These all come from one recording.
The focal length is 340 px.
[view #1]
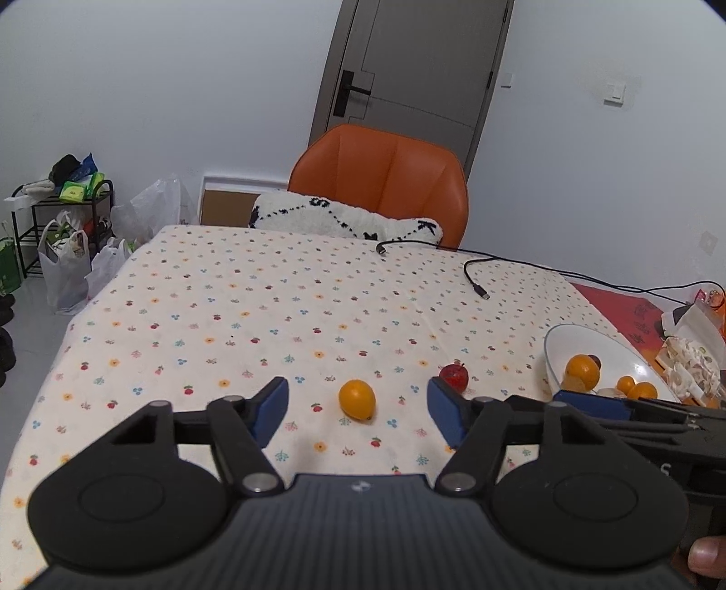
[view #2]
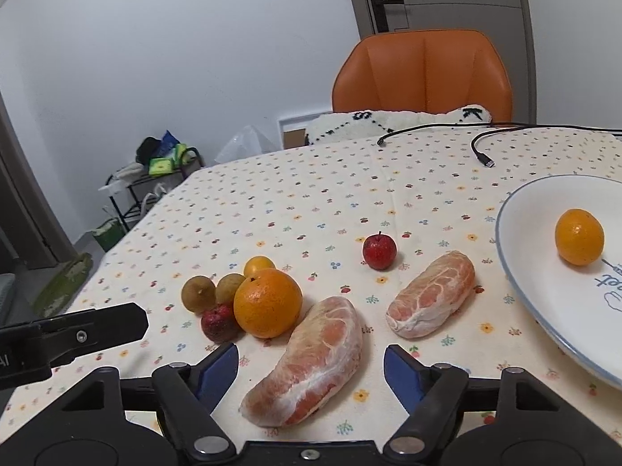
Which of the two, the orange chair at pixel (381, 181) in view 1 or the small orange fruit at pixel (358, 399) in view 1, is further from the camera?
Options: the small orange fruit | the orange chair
the orange chair

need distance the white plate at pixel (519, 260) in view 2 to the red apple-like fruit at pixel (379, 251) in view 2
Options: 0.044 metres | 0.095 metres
0.095 metres

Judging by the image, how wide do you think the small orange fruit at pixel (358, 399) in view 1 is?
0.026 metres

